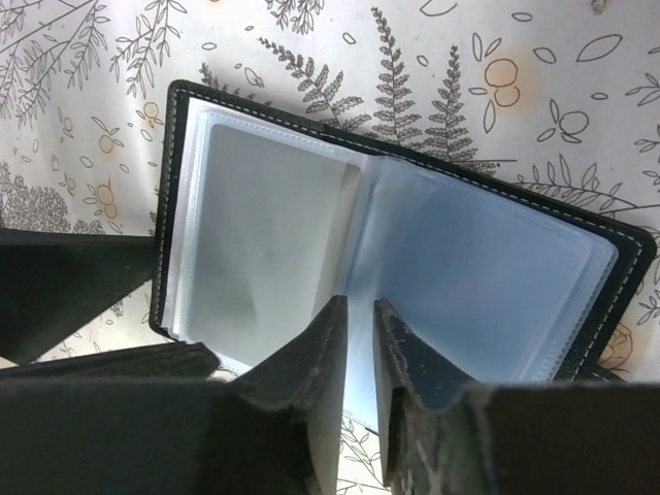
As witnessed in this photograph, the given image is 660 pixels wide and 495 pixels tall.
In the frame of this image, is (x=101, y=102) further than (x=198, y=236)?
Yes

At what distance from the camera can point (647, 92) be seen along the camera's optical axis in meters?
0.106

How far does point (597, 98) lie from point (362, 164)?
6.7 cm

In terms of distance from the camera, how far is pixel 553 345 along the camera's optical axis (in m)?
0.124

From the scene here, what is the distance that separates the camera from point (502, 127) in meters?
0.125

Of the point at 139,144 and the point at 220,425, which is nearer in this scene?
the point at 220,425

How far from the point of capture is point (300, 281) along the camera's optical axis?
0.152m

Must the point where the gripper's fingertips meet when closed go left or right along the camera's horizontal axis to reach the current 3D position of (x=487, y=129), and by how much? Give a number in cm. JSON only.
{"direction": "right", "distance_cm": 3.6}

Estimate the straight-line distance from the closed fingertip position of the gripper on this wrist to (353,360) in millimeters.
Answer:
23

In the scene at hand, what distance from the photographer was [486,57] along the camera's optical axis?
0.123 m

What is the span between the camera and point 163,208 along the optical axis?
0.177m

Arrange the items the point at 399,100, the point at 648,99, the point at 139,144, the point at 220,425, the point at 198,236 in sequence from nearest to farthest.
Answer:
the point at 220,425
the point at 648,99
the point at 399,100
the point at 198,236
the point at 139,144

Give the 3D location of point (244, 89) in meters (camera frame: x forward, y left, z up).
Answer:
(0.165, 0.031, 0.058)

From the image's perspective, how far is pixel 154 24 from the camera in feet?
0.587

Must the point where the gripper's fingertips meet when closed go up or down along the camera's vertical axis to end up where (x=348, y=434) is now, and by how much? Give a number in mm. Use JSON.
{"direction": "down", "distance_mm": 55}

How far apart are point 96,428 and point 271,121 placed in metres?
0.126

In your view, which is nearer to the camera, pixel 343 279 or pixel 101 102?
pixel 343 279

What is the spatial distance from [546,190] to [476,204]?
2.0 centimetres

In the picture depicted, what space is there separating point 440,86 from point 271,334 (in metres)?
0.101

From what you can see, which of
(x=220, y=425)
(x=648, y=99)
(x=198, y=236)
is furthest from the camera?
(x=198, y=236)

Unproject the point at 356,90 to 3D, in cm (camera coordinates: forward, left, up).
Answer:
(14.4, -0.9, 5.1)

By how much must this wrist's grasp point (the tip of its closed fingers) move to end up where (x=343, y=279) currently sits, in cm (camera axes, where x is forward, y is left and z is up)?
(0.2, 0.5, 0.9)

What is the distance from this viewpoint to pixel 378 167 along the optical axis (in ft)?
0.451

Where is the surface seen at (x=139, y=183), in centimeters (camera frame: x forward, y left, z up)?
(20.3, 8.4, 2.8)

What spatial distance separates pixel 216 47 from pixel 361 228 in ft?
0.289

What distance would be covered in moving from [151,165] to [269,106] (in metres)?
0.074

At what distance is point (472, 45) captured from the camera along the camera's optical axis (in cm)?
12.4
